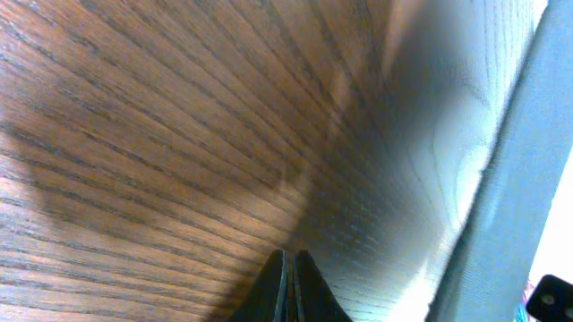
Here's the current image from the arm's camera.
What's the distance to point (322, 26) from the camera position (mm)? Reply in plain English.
The depth is 101 mm.
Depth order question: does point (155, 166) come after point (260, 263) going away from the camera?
no
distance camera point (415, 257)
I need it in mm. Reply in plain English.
It's roughly 260 mm from the lens.
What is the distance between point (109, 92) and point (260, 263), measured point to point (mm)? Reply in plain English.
It comes to 93 mm.
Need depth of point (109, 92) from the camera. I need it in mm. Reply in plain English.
It's roughly 71 mm from the lens.
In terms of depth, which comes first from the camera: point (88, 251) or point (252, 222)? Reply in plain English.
Going with point (88, 251).
